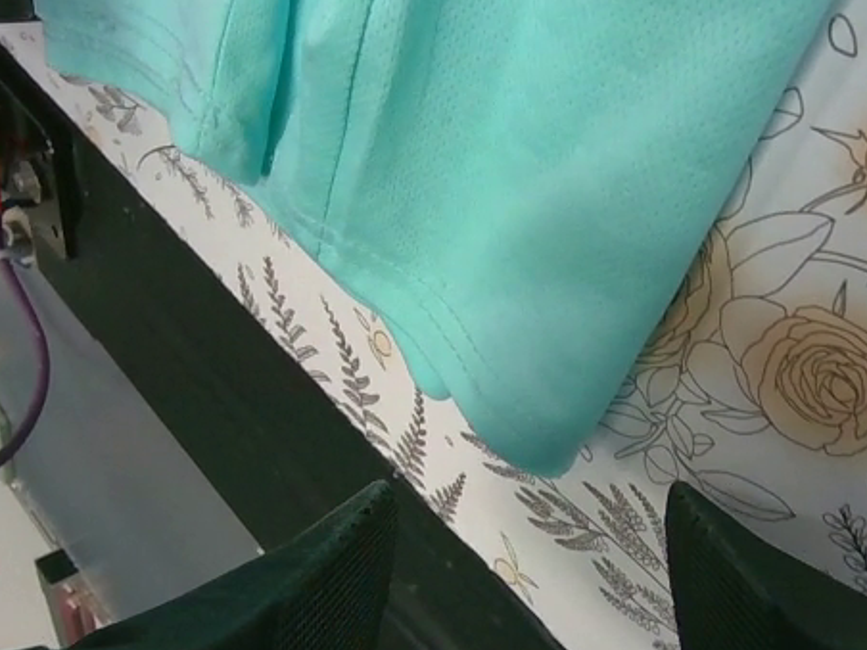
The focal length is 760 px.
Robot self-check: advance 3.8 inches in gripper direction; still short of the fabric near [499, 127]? no
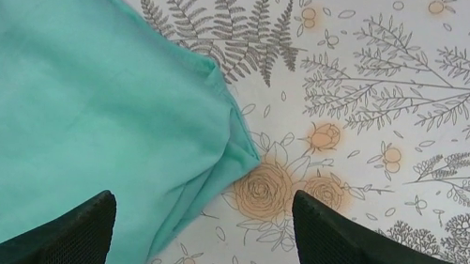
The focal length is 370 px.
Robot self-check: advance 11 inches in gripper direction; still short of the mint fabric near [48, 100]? no
